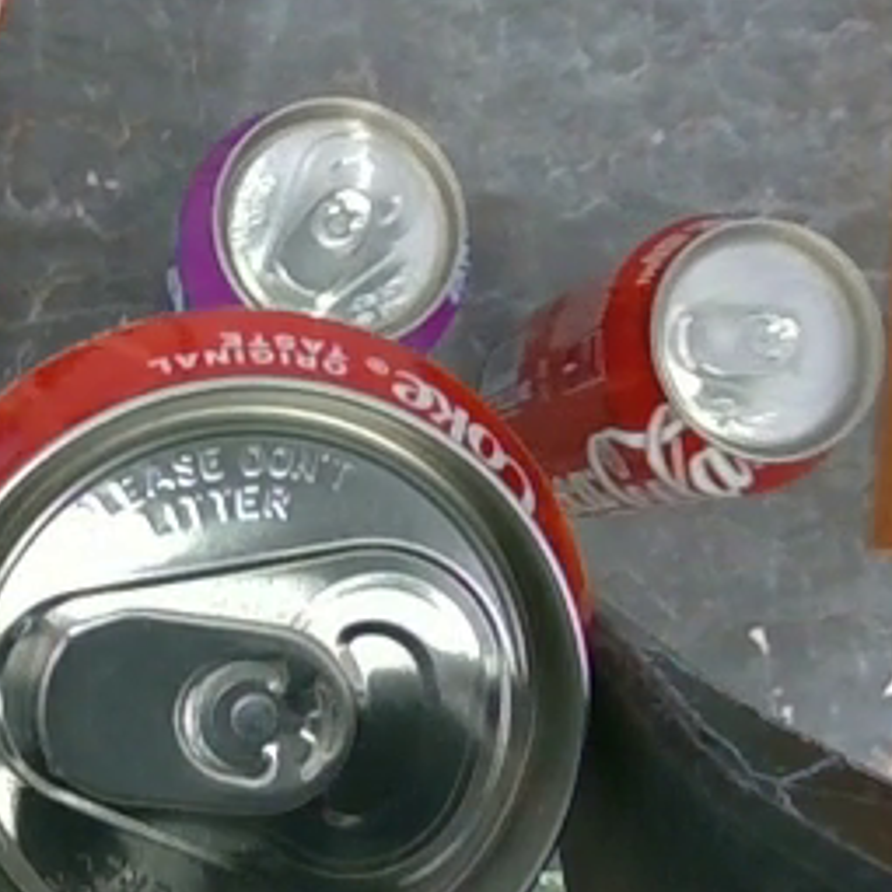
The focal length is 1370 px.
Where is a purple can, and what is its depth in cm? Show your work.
Position in the image: (323, 208)
Edge pixels: (190, 191), (466, 238)
Apparent size = √((466 - 190)² + (238 - 191)²) = 280 px
Physical size ≈ 6.0 cm
Depth = focal length × physical size / apparent size = 1370 × 6.0 / 280 = 29.4 cm
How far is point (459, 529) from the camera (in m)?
0.116
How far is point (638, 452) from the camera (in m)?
0.308
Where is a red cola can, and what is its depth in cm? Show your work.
Position in the image: (704, 372)
Edge pixels: (627, 262), (773, 488)
Apparent size = √((773 - 627)² + (488 - 262)²) = 269 px
Physical size ≈ 6.0 cm
Depth = focal length × physical size / apparent size = 1370 × 6.0 / 269 = 30.6 cm
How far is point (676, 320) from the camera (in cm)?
29.7
